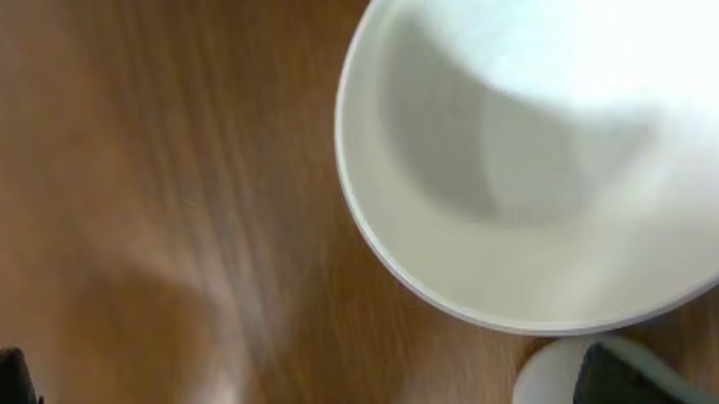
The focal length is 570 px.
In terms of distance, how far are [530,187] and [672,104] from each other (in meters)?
0.05

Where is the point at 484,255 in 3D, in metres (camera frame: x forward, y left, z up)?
(0.195, -0.041, -0.018)

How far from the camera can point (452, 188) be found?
20.0 cm

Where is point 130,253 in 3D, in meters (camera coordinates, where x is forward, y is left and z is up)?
(0.207, 0.085, -0.019)

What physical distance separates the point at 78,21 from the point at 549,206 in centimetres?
16.9

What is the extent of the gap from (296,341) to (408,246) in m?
0.07

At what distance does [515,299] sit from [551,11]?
89mm

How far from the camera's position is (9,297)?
8.42 inches

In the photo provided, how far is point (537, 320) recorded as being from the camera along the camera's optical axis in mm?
170

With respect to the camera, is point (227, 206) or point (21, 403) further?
point (227, 206)

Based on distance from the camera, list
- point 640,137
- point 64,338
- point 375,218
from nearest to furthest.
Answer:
1. point 375,218
2. point 640,137
3. point 64,338

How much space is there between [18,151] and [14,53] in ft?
0.11

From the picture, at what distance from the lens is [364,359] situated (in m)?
0.23

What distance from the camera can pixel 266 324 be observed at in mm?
220

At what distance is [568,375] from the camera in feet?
0.69

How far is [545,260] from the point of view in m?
0.19

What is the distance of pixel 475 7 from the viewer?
17.7 centimetres

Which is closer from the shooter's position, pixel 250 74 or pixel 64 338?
pixel 250 74

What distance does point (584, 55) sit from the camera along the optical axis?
183 mm

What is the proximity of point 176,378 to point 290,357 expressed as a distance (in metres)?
0.05

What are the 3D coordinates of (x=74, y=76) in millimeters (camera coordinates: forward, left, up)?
(181, 95, 42)

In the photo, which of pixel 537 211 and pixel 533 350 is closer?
pixel 537 211

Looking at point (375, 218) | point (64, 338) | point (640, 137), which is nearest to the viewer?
point (375, 218)
